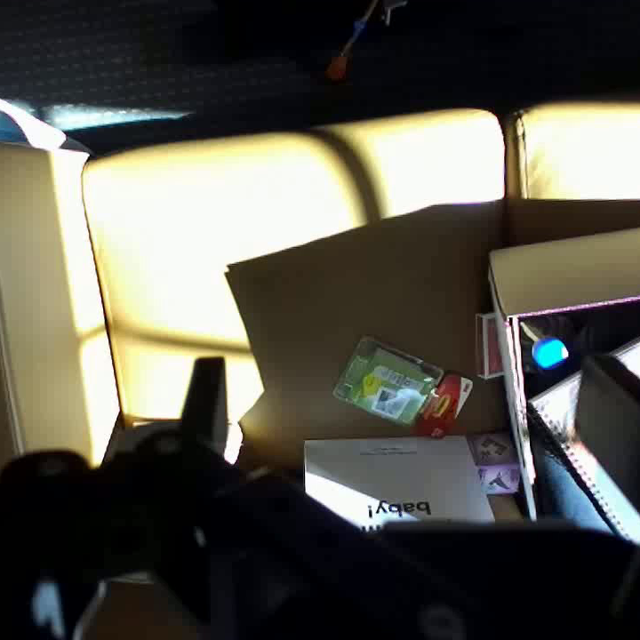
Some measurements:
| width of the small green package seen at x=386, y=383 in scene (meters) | 0.116 |
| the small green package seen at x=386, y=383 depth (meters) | 0.899 |
